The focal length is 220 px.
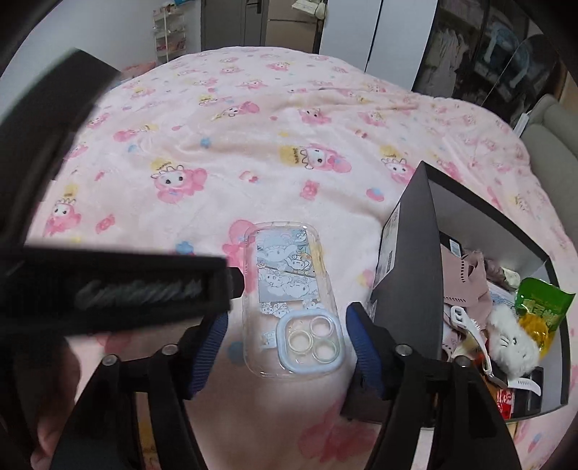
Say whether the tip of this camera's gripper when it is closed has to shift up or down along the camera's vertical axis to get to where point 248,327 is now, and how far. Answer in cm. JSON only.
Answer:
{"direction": "down", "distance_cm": 2.6}

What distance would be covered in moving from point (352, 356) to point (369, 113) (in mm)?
529

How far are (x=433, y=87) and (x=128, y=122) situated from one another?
1.864 metres

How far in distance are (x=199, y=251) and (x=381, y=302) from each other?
0.173 meters

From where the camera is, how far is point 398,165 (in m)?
0.329

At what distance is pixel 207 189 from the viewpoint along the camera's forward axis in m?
0.257

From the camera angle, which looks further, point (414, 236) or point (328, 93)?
point (328, 93)

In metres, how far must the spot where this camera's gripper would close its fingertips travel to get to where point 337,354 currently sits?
0.071

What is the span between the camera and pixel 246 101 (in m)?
0.382

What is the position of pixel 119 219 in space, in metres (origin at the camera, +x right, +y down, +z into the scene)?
(-0.200, -0.034, 0.213)

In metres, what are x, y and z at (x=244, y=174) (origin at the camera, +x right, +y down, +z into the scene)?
(-0.054, -0.095, 0.278)

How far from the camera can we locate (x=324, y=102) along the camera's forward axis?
0.437 meters

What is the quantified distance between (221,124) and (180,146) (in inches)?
3.18

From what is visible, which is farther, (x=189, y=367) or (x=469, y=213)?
(x=469, y=213)

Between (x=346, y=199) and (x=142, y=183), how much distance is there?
269 mm

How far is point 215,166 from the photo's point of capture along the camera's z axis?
283 millimetres

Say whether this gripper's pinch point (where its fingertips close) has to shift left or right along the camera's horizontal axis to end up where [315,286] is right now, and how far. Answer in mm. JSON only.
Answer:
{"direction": "right", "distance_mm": 25}

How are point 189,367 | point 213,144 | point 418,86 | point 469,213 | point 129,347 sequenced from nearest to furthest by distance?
point 189,367 < point 129,347 < point 469,213 < point 213,144 < point 418,86

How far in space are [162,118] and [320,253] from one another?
42.8 cm

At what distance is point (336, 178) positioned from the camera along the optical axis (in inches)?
11.25

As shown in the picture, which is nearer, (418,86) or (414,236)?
(414,236)

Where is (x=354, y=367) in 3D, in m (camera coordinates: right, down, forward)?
(0.056, 0.097, 0.156)

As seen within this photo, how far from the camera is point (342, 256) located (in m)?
0.218

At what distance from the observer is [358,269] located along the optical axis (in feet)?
0.694

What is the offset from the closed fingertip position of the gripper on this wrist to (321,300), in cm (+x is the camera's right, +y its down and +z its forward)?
(2.9, 0.9, 5.8)

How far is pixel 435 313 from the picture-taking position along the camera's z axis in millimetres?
94

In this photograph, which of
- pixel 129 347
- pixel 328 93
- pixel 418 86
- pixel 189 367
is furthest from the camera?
pixel 418 86
